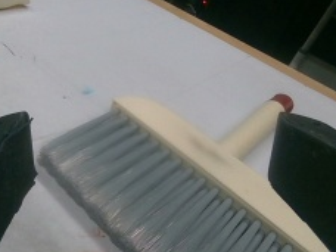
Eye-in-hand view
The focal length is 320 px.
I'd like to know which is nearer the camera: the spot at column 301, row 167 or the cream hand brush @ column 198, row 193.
The spot at column 301, row 167.
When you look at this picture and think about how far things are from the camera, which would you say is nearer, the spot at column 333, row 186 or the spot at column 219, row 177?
The spot at column 333, row 186.
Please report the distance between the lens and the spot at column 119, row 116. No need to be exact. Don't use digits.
Twenty-two centimetres.
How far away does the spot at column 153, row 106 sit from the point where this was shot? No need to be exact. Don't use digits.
Twenty-four centimetres.
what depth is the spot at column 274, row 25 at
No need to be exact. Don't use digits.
One hundred seventy-five centimetres.
